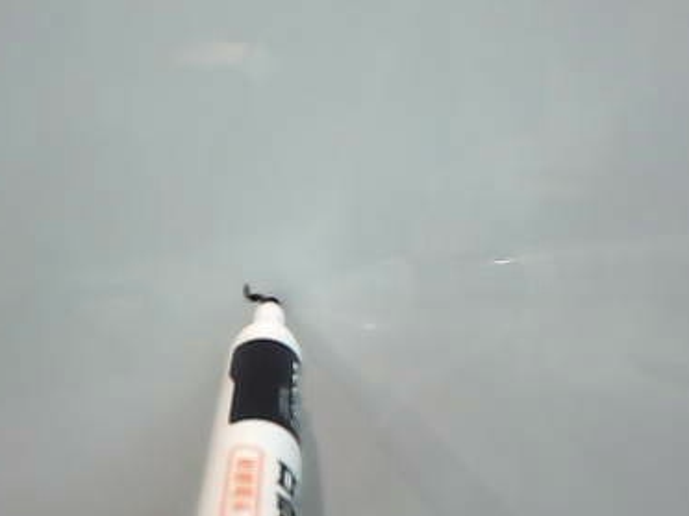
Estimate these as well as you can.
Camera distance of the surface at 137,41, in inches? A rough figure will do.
8 in
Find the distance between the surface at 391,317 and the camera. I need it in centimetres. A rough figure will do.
17 cm
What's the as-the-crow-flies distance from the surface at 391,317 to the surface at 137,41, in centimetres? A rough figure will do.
9 cm
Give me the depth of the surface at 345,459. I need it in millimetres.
192 mm
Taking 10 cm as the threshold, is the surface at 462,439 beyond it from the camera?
yep
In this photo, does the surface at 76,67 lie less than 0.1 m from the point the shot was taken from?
nope
